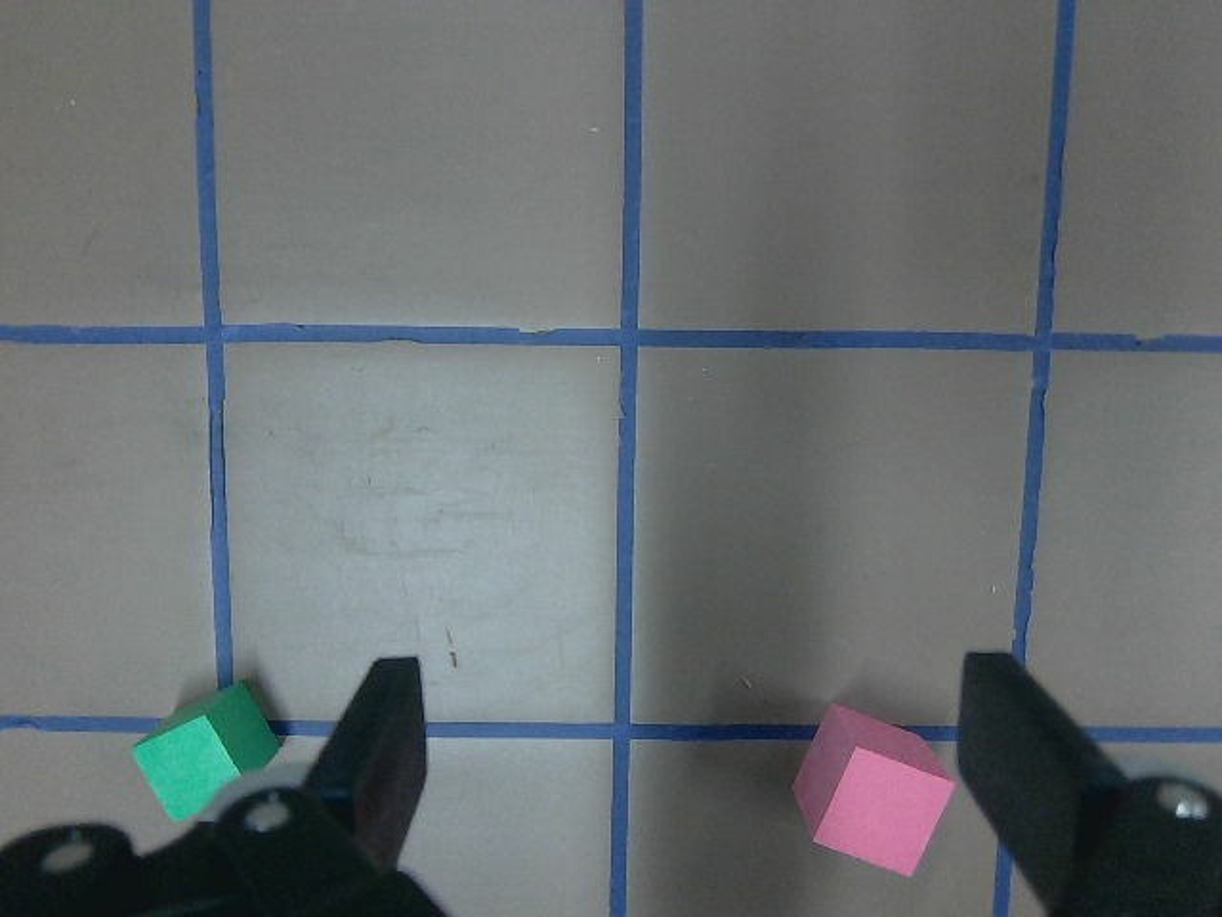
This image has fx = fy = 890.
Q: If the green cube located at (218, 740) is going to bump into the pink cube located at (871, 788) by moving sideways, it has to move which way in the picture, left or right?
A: Right.
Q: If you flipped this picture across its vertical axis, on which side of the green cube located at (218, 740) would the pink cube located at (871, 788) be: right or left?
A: Left.
